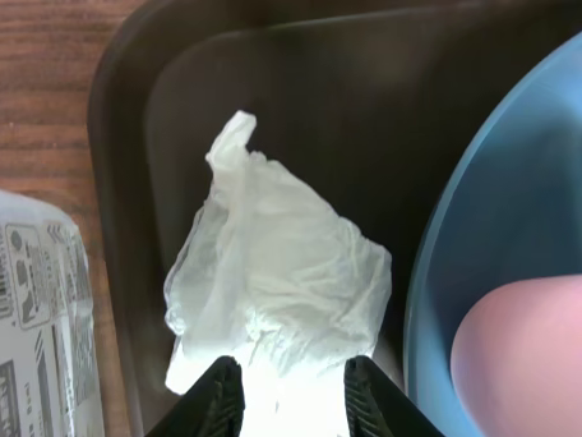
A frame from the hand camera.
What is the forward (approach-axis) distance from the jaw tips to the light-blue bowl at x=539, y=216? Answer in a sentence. Looking down the gripper's axis, the fingertips are behind the light-blue bowl at x=539, y=216 by 67mm.
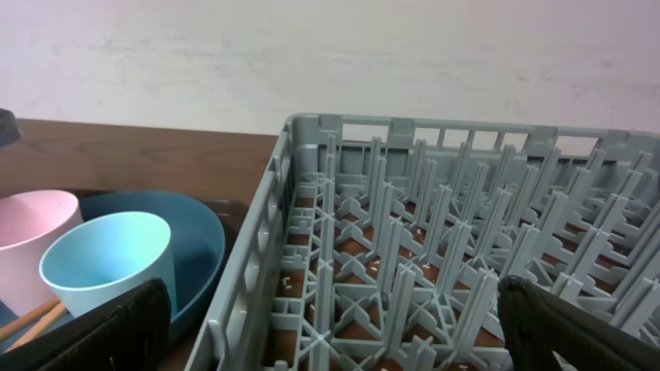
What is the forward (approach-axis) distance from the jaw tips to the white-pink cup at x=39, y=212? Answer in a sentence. Looking down the gripper's axis, the fingertips are behind the white-pink cup at x=39, y=212 by 168mm.
